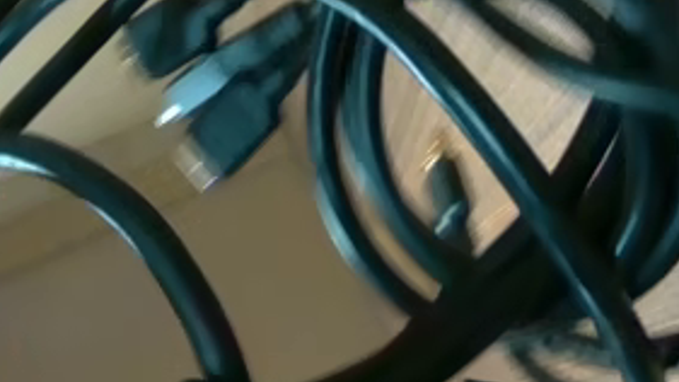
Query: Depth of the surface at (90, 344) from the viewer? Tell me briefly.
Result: Roughly 93.1 centimeters from the viewpoint.
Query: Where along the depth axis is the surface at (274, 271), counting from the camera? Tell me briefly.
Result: Looks like 95.7 centimeters.
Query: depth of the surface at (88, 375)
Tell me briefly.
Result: It's 92.5 centimeters away.
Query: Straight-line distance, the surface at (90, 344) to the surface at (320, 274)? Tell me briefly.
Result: My estimate is 28.0 centimeters.
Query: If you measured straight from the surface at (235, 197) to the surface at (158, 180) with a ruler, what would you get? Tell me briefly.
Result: 9.7 centimeters or so.
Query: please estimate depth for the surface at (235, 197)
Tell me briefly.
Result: Its depth is about 97.2 centimeters.
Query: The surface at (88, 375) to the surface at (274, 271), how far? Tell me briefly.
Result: I get 24.4 centimeters.
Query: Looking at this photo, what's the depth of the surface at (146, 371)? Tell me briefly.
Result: 92.9 centimeters.
